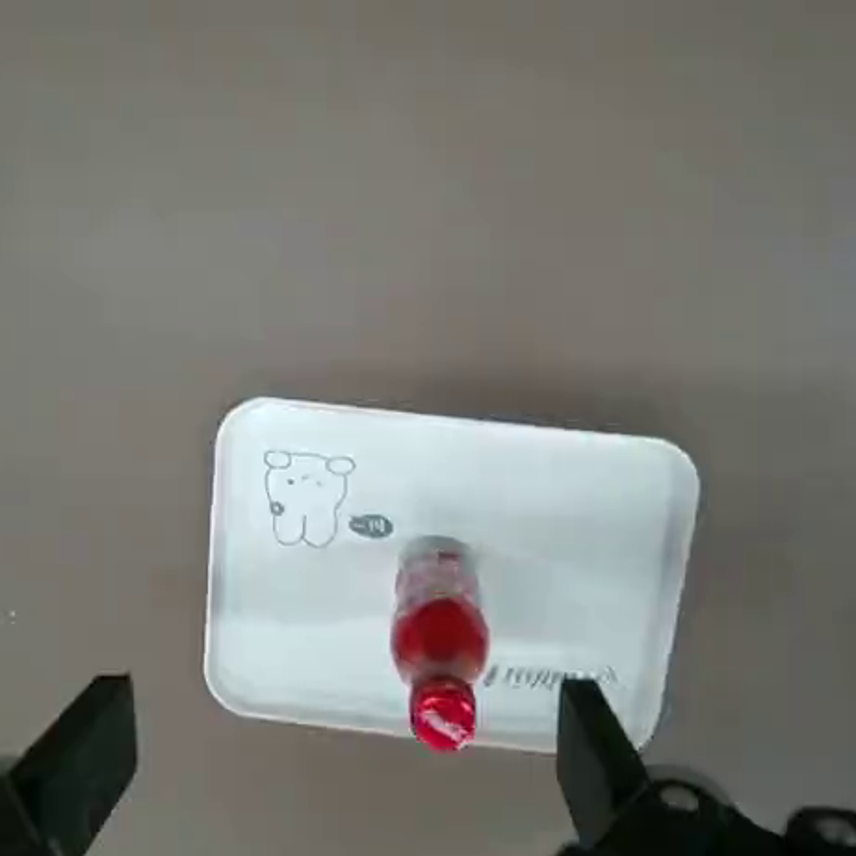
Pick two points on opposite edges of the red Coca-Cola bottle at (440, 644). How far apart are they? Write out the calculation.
Actual span: about 4.7 cm
Opposite edges: (392, 644), (487, 644)
Span in the image = 487 - 392 = 95 px
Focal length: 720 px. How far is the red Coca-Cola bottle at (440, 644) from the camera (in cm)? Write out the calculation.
Distance from the camera = focal length * actual span / span in the image = 720 * 4.7 / 95 = 35.6 cm
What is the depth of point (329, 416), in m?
0.464
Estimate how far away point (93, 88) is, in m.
0.438
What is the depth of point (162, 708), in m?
0.507
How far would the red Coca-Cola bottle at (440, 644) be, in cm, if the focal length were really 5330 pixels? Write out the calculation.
Distance from the camera = focal length * actual span / span in the image = 5330 * 4.7 / 95 = 263.7 cm
